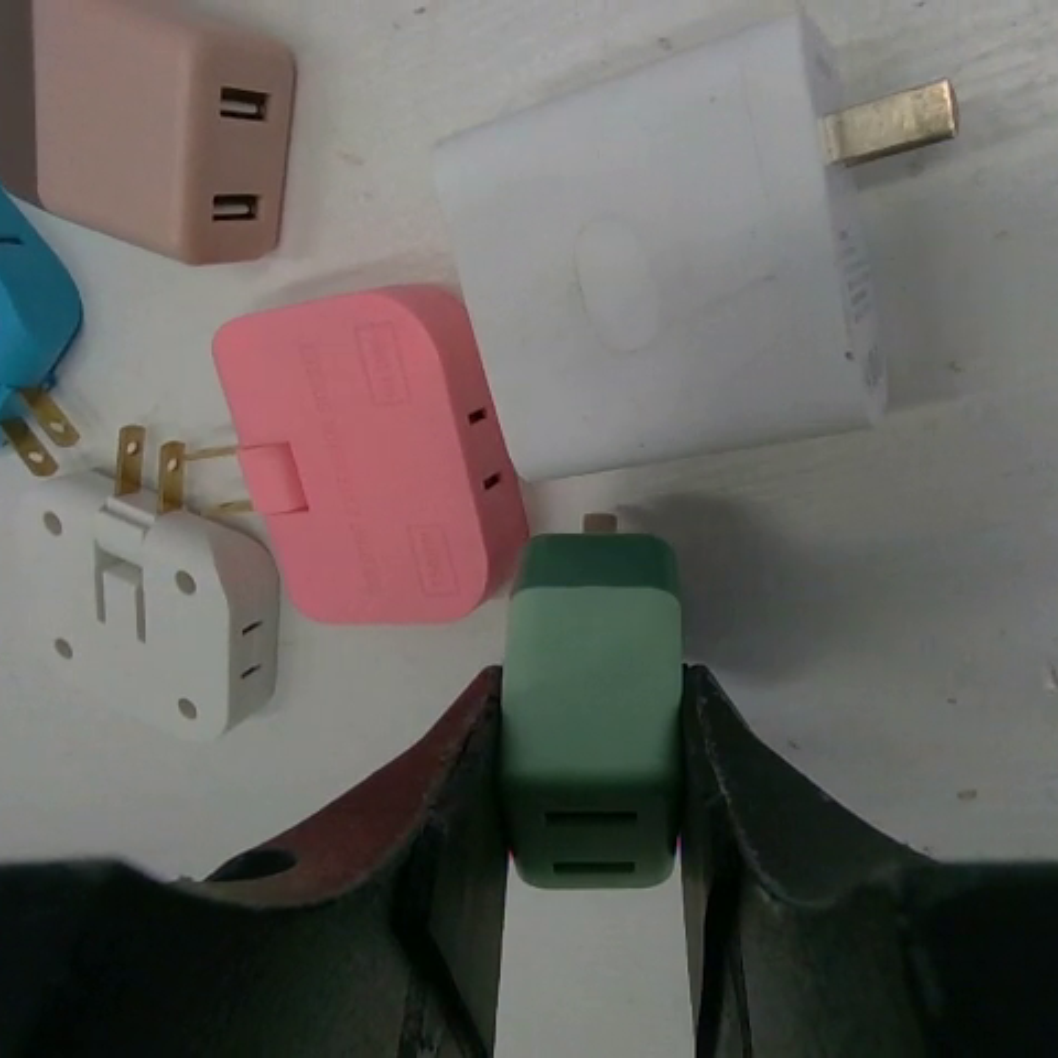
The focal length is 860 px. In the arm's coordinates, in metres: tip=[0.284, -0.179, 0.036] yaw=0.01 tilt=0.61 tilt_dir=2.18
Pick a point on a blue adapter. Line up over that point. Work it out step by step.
Blue adapter: at (7, 309)
Spot straight below the gripper: (657, 617)
Offset right in the picture ≈ -0.141 m
Offset up in the picture ≈ 0.055 m
Picture right, in the arm's axes = (cos(yaw), sin(yaw)) = (cos(0.01), sin(0.01)) = (1.000, 0.010)
Picture up, in the arm's axes = (-sin(yaw), cos(yaw)) = (-0.010, 1.000)
Move = offset right · picture right + offset up · picture up = -0.141 · (1.000, 0.010) + 0.055 · (-0.010, 1.000) = (-0.142, 0.054) m
New position = tip + move = (0.284, -0.179) + (-0.142, 0.054) = (0.142, -0.125) m
Distance to move = √((-0.142)² + 0.054²) = 0.152 m
Lined up already (within 0.02 m)? 0.152 ≥ 0.02, so no
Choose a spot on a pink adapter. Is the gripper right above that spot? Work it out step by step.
Pink adapter: at (375, 461)
Spot straight below the gripper: (657, 617)
Offset right in the picture ≈ -0.051 m
Offset up in the picture ≈ 0.031 m
Picture right, in the arm's axes = (cos(yaw), sin(yaw)) = (cos(0.01), sin(0.01)) = (1.000, 0.010)
Picture up, in the arm's axes = (-sin(yaw), cos(yaw)) = (-0.010, 1.000)
Move = offset right · picture right + offset up · picture up = -0.051 · (1.000, 0.010) + 0.031 · (-0.010, 1.000) = (-0.051, 0.030) m
New position = tip + move = (0.284, -0.179) + (-0.051, 0.030) = (0.233, -0.149) m
Distance to move = √((-0.051)² + 0.030²) = 0.059 m
Lined up (within 0.02 m)? 0.059 ≥ 0.02, so no
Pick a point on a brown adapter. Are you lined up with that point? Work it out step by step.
Brown adapter: at (139, 111)
Spot straight below the gripper: (657, 617)
Offset right in the picture ≈ -0.083 m
Offset up in the picture ≈ 0.091 m
Picture right, in the arm's axes = (cos(yaw), sin(yaw)) = (cos(0.01), sin(0.01)) = (1.000, 0.010)
Picture up, in the arm's axes = (-sin(yaw), cos(yaw)) = (-0.010, 1.000)
Move = offset right · picture right + offset up · picture up = -0.083 · (1.000, 0.010) + 0.091 · (-0.010, 1.000) = (-0.084, 0.090) m
New position = tip + move = (0.284, -0.179) + (-0.084, 0.090) = (0.200, -0.089) m
Distance to move = √((-0.084)² + 0.090²) = 0.123 m
Lined up (within 0.02 m)? 0.123 ≥ 0.02, so no
